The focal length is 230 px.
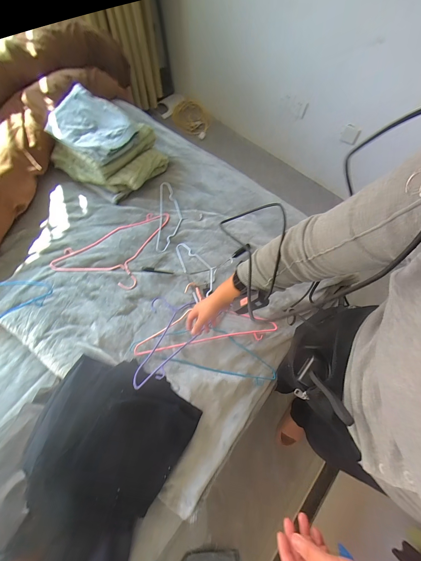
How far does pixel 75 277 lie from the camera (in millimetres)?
775

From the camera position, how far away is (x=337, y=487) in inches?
47.14

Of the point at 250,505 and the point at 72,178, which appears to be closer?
the point at 72,178

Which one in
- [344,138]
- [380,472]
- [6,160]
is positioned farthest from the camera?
[344,138]

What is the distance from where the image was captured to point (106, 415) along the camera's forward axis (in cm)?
58.7

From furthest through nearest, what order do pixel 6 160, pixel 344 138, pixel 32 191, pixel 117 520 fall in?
pixel 344 138, pixel 32 191, pixel 6 160, pixel 117 520

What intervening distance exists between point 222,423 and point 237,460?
0.804 meters

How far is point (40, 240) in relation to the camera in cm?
81.5

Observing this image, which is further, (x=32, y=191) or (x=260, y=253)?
(x=32, y=191)

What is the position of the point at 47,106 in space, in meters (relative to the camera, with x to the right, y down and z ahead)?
(-0.593, -0.630, 0.839)

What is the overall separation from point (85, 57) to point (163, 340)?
1.348m

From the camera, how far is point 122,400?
0.611 metres

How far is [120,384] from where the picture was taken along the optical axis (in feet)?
2.074

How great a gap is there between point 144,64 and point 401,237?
2.044 meters

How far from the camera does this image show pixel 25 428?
625 millimetres

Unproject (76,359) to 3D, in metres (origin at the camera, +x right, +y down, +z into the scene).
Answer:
(-0.387, 0.230, 0.670)

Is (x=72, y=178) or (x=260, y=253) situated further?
(x=72, y=178)

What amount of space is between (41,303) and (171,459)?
0.597m

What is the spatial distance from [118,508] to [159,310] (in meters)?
0.495

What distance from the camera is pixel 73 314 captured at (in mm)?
730

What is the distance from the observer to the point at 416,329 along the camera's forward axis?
195 mm

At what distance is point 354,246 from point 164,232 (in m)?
0.693

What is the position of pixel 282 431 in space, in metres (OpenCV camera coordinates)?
(0.329, 0.688, 1.055)
